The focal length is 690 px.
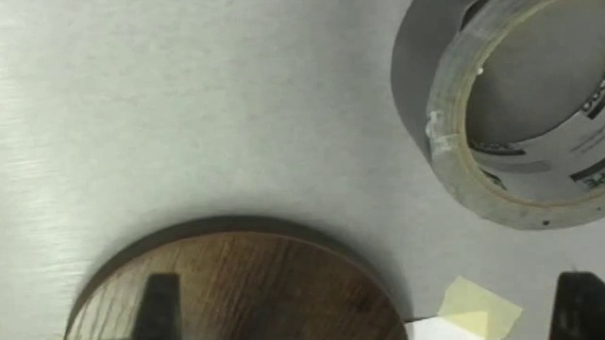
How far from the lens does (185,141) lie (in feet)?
0.940

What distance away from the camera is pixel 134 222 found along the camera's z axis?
30.1 centimetres

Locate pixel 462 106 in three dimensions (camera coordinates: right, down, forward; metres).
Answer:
(0.052, -0.021, 0.238)

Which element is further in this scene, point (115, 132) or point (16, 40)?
point (115, 132)

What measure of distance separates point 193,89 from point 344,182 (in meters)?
0.077

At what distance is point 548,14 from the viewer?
0.916ft

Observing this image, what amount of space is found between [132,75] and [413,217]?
13.9 centimetres

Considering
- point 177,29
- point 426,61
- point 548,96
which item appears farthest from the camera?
point 548,96

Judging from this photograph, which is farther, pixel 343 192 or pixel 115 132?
pixel 343 192

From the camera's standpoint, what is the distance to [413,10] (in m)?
0.264

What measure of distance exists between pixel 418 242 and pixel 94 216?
0.484 ft

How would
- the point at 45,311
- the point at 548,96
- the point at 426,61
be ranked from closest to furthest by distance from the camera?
the point at 426,61
the point at 548,96
the point at 45,311

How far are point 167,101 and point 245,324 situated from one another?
0.363 feet

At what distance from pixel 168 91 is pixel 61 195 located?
0.220 ft

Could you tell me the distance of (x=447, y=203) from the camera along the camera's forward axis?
1.039 ft

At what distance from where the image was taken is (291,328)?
320 millimetres

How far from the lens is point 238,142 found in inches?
11.40

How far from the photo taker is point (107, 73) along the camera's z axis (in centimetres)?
26.9

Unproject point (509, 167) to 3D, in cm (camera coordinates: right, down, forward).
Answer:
(8.0, -0.1, 28.3)

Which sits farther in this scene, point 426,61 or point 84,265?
point 84,265

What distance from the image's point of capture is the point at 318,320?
1.051 feet

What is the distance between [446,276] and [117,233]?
0.156 m

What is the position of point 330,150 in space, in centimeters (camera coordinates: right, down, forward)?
(1.1, -0.8, 29.7)
